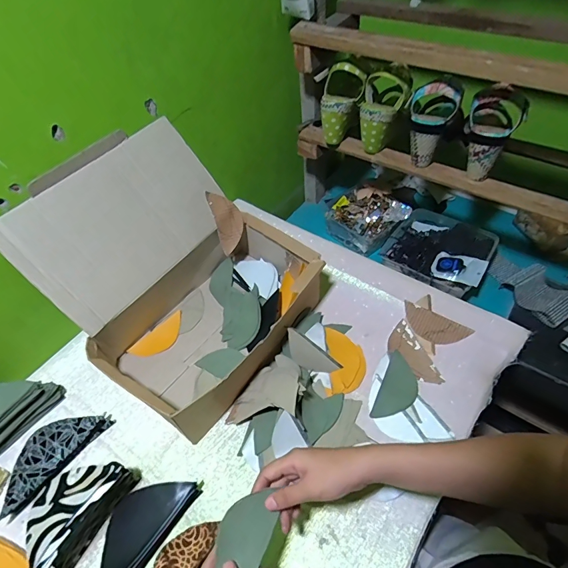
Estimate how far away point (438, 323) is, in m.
0.625
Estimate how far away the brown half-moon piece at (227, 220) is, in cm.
67.9
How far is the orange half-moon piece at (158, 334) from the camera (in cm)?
65.4
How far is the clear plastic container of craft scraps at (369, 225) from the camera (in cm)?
93.6
